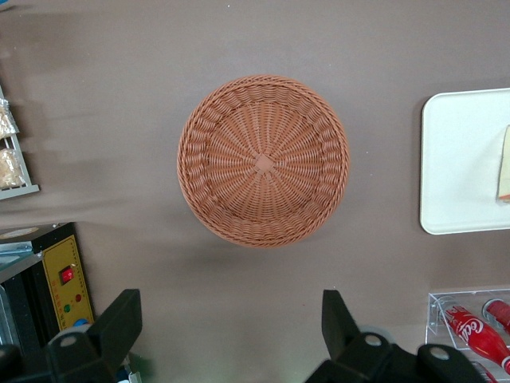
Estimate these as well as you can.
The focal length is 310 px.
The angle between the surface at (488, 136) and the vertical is 90 degrees.
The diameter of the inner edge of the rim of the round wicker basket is 0.274 meters.
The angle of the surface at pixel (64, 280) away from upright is 1 degree.
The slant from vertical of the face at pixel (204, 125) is 36 degrees.
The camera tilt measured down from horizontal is 80 degrees.
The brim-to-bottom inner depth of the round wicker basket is 0.048 meters.
